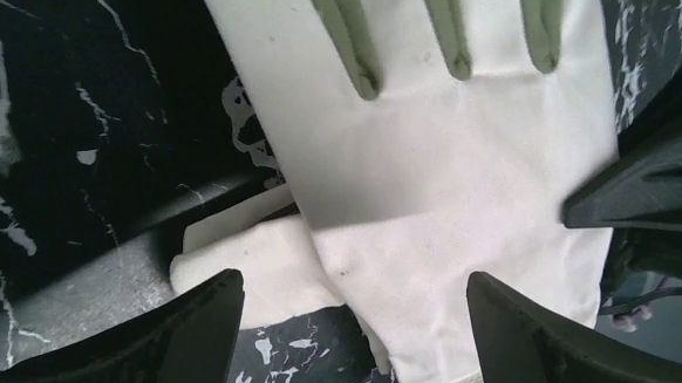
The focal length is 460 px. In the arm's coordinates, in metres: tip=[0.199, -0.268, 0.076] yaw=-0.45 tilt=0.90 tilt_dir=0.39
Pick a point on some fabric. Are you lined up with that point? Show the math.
Fabric: pixel (427, 184)
Spot straight below the gripper: (290, 251)
Gap right in the picture ~ 0.042 m
Gap up in the picture ~ 0.027 m
Picture right, in the arm's axes = (cos(yaw), sin(yaw)) = (cos(-0.45), sin(-0.45)) = (0.900, -0.435)
Picture up, in the arm's axes = (-sin(yaw), cos(yaw)) = (0.435, 0.900)
Move = gap right * picture right + gap up * picture up = 0.042 * (0.900, -0.435) + 0.027 * (0.435, 0.900) = (0.050, 0.006) m
Goal = tip + move = (0.199, -0.268) + (0.050, 0.006) = (0.249, -0.262) m
Distance to move = sqrt(0.050**2 + 0.006**2) = 0.050 m
Lined up (within 0.02 m)? 0.050 >= 0.02, so no
